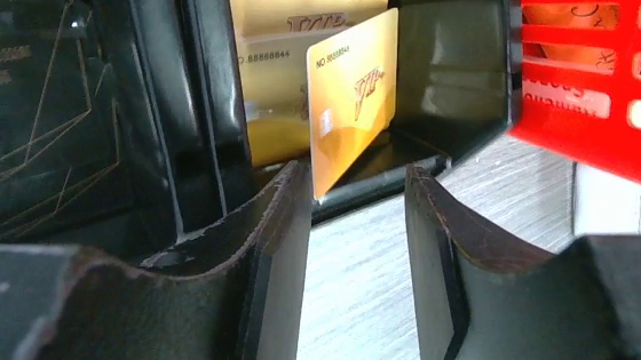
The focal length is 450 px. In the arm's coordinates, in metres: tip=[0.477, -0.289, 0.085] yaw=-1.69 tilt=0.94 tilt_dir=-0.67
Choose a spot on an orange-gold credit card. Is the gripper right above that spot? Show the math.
Orange-gold credit card: at (351, 65)
Spot straight below the gripper: (324, 164)
Gap right in the image ≈ 0.015 m
Gap up in the image ≈ 0.036 m
Image right, in the arm's axes = (cos(yaw), sin(yaw)) = (cos(-1.69), sin(-1.69)) = (-0.119, -0.993)
Image up, in the arm's axes = (-sin(yaw), cos(yaw)) = (0.993, -0.119)
Move = gap right * image right + gap up * image up = 0.015 * (-0.119, -0.993) + 0.036 * (0.993, -0.119) = (0.034, -0.019) m
New position = tip + move = (0.477, -0.289) + (0.034, -0.019) = (0.511, -0.308) m
Distance to move = sqrt(0.034^2 + (-0.019)^2) = 0.039 m
Lined up (within 0.02 m)? 0.039 >= 0.02, so no
